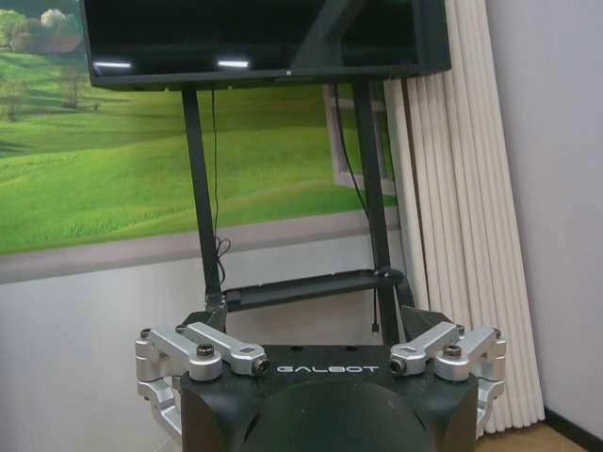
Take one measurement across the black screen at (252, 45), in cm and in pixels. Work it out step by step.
True size ≈ 94.9 cm
Edge pixels: (87, 45), (448, 45)
Apparent size = 448 − 87 = 361 px
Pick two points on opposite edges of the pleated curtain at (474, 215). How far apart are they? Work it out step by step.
True size ≈ 36.3 cm
Edge pixels: (406, 225), (515, 210)
Apparent size = √((515 − 406)² + (225 − 210)²) = 110 px
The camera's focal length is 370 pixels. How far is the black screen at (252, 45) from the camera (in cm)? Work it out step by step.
Distance from the camera = focal length × true size ÷ apparent size = 370 × 94.9 ÷ 361 = 97.3 cm
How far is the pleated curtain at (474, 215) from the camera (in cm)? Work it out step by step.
Distance from the camera = focal length × true size ÷ apparent size = 370 × 36.3 ÷ 110 = 122.1 cm
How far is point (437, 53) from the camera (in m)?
1.040
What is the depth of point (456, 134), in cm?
114.2
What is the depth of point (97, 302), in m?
1.116
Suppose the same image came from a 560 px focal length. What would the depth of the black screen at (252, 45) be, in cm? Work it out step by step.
Distance from the camera = focal length × true size ÷ apparent size = 560 × 94.9 ÷ 361 = 147.2 cm
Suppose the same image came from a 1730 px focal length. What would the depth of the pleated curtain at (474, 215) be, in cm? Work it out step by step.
Distance from the camera = focal length × true size ÷ apparent size = 1730 × 36.3 ÷ 110 = 570.9 cm
